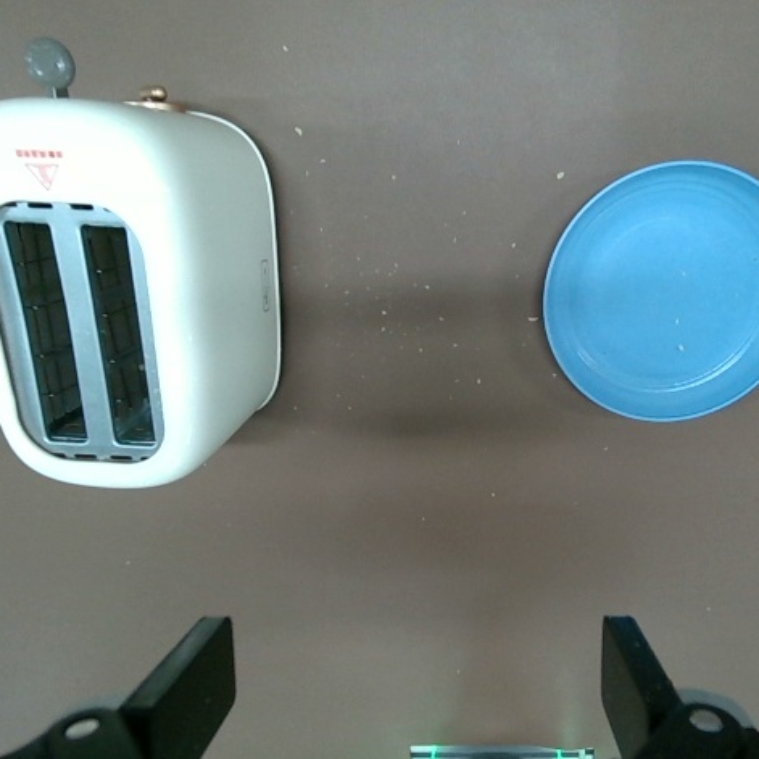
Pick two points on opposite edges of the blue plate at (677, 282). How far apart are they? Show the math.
True size ≈ 19.8 cm
Opposite edges: (676, 161), (676, 419)
Size in the image = 419 - 161 = 258 px
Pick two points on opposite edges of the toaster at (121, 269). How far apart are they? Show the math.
True size ≈ 21.3 cm
Opposite edges: (93, 100), (157, 483)
Size in the image = √((157 - 93)² + (483 - 100)²) = 388 px
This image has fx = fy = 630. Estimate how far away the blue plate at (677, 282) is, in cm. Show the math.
Depth = focal length × true size / size in the image = 630 × 19.8 / 258 = 48.3 cm
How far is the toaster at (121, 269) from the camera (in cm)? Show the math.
Depth = focal length × true size / size in the image = 630 × 21.3 / 388 = 34.6 cm
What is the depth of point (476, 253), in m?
0.49
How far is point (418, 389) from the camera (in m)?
0.53
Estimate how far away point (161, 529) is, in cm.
58.0
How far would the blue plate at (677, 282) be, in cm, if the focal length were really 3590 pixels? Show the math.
Depth = focal length × true size / size in the image = 3590 × 19.8 / 258 = 275.5 cm
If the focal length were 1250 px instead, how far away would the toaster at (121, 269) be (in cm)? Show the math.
Depth = focal length × true size / size in the image = 1250 × 21.3 / 388 = 68.6 cm
